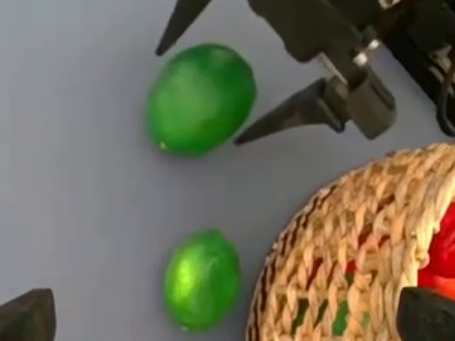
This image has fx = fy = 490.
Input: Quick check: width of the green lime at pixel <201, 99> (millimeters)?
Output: It's about 66 mm across.
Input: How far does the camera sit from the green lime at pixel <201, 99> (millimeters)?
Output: The depth is 321 mm.
